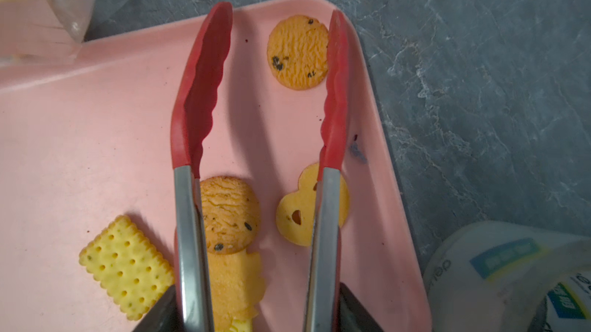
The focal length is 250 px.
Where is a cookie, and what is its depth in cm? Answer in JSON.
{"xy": [297, 45], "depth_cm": 15.2}
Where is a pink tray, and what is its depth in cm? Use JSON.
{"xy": [46, 142], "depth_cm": 14.5}
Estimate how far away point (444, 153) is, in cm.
16.4
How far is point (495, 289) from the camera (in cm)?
12.2
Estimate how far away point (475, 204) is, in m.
0.164
